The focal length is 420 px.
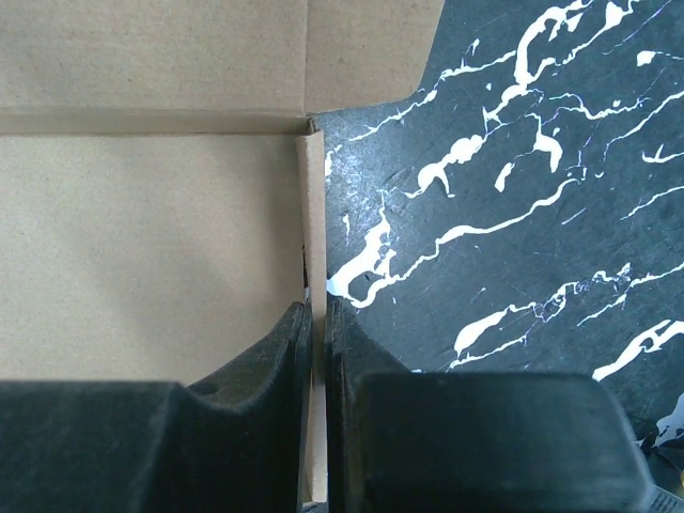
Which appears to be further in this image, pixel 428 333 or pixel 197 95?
pixel 428 333

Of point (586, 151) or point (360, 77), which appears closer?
point (360, 77)

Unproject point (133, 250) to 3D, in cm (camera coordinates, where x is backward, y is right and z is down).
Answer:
(-14.4, -7.2, -0.3)

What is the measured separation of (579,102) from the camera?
0.514 feet

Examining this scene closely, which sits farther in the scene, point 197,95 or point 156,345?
point 156,345

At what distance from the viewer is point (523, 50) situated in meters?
0.148

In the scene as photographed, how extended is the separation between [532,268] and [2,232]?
19.5cm

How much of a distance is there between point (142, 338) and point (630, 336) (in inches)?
8.25

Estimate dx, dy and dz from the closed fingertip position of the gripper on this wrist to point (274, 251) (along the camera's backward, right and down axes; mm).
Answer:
(-3, -17, -20)

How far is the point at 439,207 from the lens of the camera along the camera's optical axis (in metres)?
0.160

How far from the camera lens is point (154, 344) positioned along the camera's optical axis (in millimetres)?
155

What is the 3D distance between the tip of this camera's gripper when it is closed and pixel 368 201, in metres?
0.043

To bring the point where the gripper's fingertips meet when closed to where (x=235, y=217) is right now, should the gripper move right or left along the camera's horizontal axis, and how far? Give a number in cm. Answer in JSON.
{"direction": "left", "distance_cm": 2.9}

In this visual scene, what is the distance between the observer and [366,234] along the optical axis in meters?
0.158

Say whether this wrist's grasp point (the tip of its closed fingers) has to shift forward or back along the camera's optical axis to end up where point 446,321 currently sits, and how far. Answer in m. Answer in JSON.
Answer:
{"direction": "forward", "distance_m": 0.025}

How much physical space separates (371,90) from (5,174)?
0.122 meters

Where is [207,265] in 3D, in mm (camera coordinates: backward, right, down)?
(-150, -48, 2)

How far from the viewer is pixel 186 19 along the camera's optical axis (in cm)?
12.9

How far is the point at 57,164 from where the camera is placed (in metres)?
0.133

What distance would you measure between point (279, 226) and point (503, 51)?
3.96 inches

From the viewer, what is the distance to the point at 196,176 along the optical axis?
141 mm

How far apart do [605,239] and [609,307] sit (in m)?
0.032

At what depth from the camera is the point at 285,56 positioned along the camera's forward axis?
0.136 m

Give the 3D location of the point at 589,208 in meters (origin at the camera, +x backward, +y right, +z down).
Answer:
(-0.170, 0.101, -0.021)
